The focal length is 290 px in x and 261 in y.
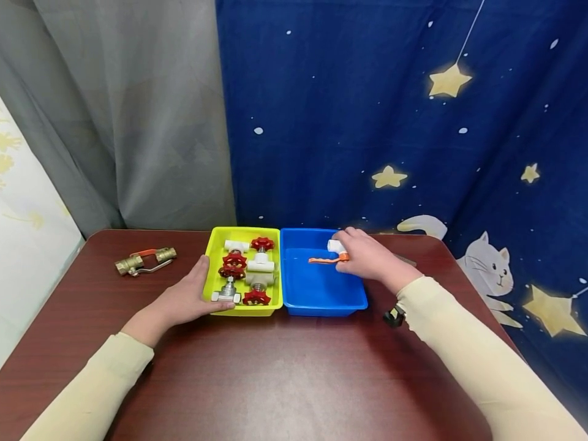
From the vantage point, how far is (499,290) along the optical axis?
26.14 inches

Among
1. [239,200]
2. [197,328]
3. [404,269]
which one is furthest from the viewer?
[239,200]

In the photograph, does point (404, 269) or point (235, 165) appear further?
point (235, 165)

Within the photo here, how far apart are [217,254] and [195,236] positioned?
10.2 centimetres

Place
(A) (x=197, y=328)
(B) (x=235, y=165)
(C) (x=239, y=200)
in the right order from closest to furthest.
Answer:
(A) (x=197, y=328) < (B) (x=235, y=165) < (C) (x=239, y=200)

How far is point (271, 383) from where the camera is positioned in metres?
0.518

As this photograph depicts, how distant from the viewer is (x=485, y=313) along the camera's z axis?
27.38 inches

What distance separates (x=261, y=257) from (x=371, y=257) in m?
0.277

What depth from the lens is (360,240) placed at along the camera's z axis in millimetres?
591

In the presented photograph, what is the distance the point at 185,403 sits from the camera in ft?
1.556

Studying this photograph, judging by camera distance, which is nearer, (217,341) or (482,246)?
(217,341)

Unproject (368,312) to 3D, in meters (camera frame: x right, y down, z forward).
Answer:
(0.163, 0.226, 0.654)

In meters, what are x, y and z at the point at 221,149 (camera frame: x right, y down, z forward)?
(-0.160, -0.173, 0.624)

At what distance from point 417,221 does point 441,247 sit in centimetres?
10.3

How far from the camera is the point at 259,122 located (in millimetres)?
588

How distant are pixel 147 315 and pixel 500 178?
78.9 cm

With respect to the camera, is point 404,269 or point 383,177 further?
point 383,177

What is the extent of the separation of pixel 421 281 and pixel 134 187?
69.6 cm

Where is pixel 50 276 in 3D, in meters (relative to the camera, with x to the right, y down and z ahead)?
(-0.539, 0.138, 0.603)

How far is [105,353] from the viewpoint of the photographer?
0.417m

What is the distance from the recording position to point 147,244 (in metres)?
0.739

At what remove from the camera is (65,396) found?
0.369 meters

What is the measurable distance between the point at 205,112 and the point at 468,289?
756mm
